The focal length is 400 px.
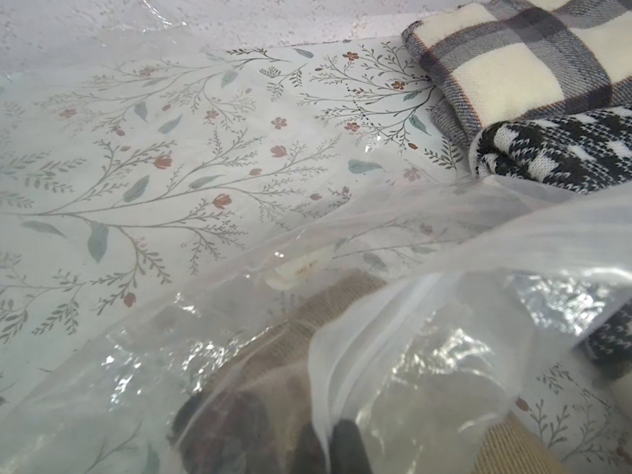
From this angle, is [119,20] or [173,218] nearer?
[173,218]

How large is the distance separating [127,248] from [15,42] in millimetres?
316

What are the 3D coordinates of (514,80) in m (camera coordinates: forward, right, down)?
(0.344, 0.178, -0.132)

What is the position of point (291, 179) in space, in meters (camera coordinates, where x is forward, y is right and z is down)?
(0.360, -0.022, -0.049)

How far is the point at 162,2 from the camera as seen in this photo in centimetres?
45.8

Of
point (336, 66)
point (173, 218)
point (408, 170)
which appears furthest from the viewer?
point (336, 66)

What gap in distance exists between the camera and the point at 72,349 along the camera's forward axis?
27.2 centimetres

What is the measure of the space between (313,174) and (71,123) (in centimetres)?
24.2

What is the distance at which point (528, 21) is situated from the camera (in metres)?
0.38

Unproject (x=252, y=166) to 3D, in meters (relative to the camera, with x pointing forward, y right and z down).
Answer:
(0.369, -0.058, -0.061)

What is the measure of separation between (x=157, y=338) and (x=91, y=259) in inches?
3.42

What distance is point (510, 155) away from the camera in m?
0.29

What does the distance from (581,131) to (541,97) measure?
61mm

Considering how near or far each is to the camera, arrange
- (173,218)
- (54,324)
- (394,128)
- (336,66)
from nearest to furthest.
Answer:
1. (54,324)
2. (173,218)
3. (394,128)
4. (336,66)

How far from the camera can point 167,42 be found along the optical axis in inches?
18.53

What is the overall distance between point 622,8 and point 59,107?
57.9 centimetres

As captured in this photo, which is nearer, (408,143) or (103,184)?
(103,184)

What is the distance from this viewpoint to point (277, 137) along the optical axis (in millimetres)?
391

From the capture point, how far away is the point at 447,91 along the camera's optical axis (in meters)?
0.37

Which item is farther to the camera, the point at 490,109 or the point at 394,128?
the point at 394,128

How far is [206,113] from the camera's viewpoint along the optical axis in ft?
1.35

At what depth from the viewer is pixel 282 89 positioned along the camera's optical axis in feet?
1.43

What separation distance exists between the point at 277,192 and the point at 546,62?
0.892 feet
